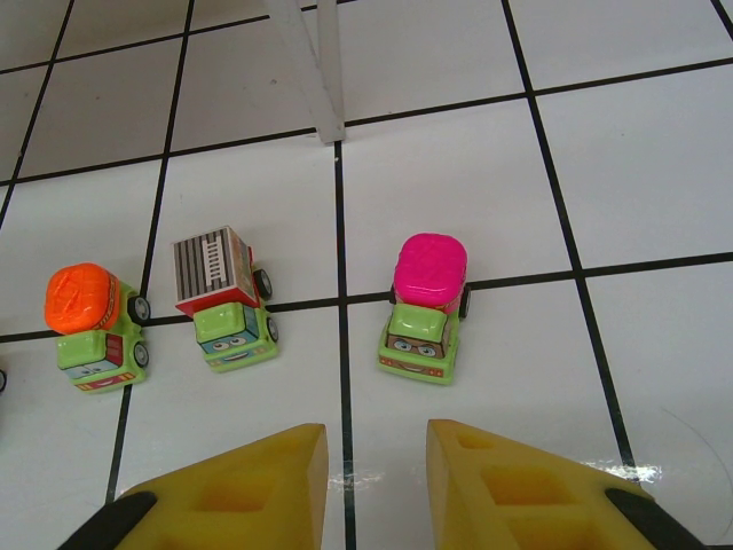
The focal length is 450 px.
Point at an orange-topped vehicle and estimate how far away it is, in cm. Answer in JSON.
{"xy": [97, 312], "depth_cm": 18.3}
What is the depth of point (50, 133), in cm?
28.0
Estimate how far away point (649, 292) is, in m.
0.178
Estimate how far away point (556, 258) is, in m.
0.191
